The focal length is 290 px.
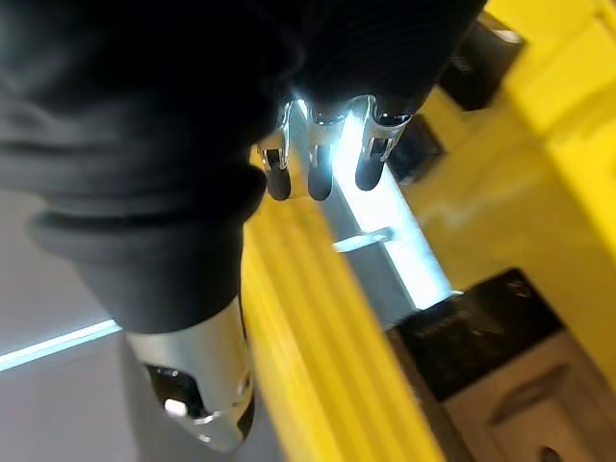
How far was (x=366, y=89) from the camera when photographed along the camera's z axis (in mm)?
82

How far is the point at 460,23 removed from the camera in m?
0.068

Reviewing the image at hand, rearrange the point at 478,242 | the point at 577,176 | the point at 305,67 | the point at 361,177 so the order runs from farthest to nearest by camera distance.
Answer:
the point at 478,242 > the point at 577,176 > the point at 361,177 > the point at 305,67

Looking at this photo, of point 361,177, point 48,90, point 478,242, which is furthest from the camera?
point 478,242

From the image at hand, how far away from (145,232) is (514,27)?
1.678 feet

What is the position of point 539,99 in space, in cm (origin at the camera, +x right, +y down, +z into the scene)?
(30.5, -18.4, 36.8)

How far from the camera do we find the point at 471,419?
0.352 meters

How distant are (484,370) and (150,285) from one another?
1.466 feet

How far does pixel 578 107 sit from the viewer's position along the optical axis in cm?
33.5

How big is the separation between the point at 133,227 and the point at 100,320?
886 mm

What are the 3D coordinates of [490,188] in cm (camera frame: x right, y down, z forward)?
(30.0, -8.8, 46.1)

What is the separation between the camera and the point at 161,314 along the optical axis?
7.3 centimetres

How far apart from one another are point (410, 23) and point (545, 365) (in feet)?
1.634

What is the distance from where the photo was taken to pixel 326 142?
0.468 feet

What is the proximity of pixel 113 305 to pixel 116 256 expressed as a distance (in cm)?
1.9

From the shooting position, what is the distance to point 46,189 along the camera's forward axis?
52 mm

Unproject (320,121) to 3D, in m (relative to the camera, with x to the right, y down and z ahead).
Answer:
(0.009, -0.053, 0.126)

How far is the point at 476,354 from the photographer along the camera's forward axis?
39.2cm

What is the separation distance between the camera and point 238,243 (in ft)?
0.242

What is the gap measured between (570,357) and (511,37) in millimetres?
436

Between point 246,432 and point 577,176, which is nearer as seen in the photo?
point 246,432

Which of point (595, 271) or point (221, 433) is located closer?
point (221, 433)

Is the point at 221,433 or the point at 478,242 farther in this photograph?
the point at 478,242
